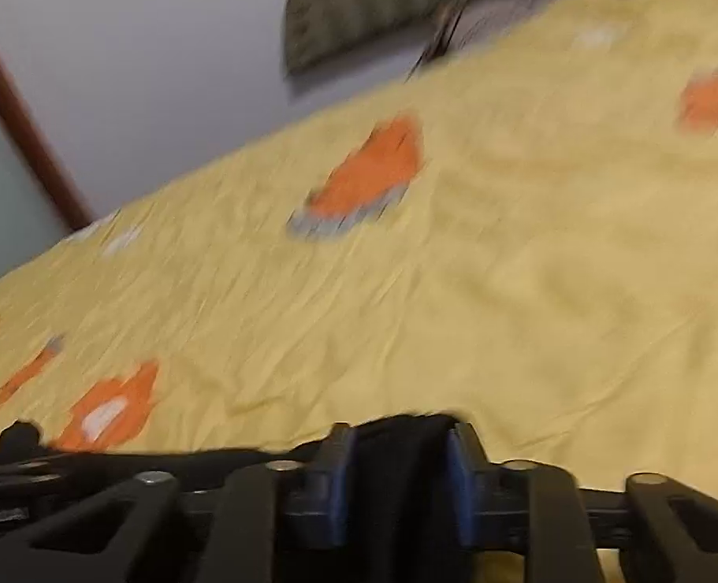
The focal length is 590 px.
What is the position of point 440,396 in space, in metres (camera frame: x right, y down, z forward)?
(0.031, 0.040, 0.223)

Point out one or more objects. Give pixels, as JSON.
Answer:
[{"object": "pants", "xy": [402, 482]}]

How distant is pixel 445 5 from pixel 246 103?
1.743 ft

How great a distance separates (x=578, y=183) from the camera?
11.91 inches

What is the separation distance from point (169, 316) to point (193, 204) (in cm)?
24.7

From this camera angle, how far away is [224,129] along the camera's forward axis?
1.428 meters

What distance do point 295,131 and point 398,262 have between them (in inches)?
16.67

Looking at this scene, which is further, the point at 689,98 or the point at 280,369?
the point at 689,98

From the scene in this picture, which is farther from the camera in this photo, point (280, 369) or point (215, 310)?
point (215, 310)

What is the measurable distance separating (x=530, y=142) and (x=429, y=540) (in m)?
0.311

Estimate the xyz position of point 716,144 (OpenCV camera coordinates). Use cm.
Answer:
(18.9, -8.0, 26.9)

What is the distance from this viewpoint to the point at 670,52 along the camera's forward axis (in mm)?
403

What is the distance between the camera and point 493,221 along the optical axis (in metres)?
0.309

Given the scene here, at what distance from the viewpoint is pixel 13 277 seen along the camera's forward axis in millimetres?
828

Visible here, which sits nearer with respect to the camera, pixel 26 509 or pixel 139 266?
pixel 26 509

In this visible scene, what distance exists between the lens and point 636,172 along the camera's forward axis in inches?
11.19

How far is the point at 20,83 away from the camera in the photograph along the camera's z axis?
4.523 ft

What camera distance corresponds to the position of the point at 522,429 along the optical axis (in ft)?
0.627
